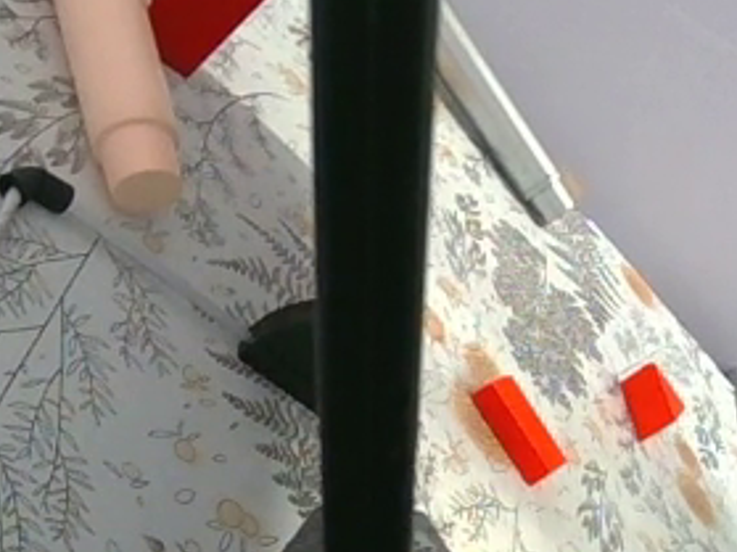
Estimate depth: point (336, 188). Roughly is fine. 6 centimeters
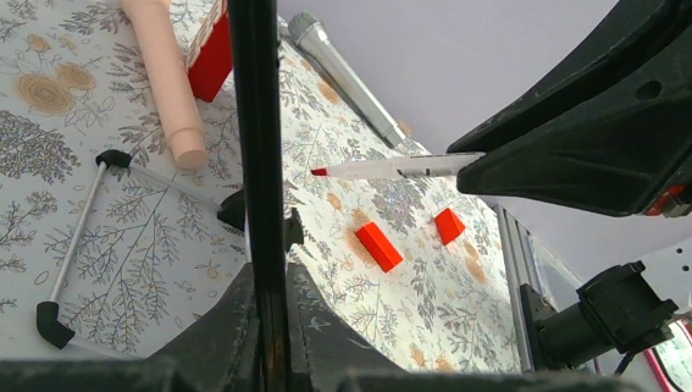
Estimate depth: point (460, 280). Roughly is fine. 64 centimeters
